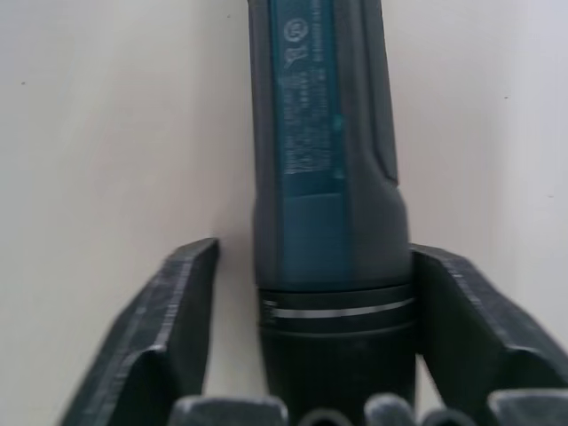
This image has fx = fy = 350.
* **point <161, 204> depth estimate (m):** 0.097
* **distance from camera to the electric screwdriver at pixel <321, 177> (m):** 0.071
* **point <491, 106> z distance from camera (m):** 0.103
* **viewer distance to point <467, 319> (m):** 0.065
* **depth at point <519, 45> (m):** 0.107
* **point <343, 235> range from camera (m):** 0.070
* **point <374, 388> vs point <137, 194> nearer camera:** point <374, 388>
